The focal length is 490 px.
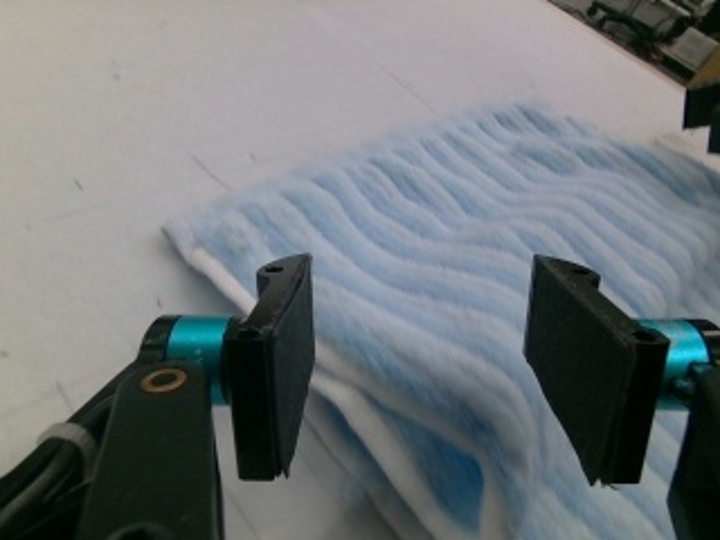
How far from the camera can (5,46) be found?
0.207 metres

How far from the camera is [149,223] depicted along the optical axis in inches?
6.56

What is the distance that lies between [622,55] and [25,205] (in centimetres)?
52.9

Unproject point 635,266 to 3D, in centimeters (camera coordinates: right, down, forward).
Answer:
(12.2, -0.1, 21.2)

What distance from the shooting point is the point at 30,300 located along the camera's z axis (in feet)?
0.449

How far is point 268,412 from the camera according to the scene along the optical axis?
7.3 centimetres

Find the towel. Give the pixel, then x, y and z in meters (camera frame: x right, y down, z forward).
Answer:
[482, 226], at (0.052, -0.019, 0.205)

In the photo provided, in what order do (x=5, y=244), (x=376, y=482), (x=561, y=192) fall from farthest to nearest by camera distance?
(x=561, y=192)
(x=5, y=244)
(x=376, y=482)

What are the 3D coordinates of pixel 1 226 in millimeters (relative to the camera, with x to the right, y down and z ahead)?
(-108, -13, 150)

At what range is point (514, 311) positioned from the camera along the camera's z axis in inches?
6.45

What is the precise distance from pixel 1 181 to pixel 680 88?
0.547 m

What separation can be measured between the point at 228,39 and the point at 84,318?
187mm

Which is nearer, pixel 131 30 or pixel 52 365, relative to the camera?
pixel 52 365

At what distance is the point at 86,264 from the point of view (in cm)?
15.0

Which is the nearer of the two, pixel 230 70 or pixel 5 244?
pixel 5 244

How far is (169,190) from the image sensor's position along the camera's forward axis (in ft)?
0.588

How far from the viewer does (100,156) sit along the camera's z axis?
0.180 metres

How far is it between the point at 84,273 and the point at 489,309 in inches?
5.05
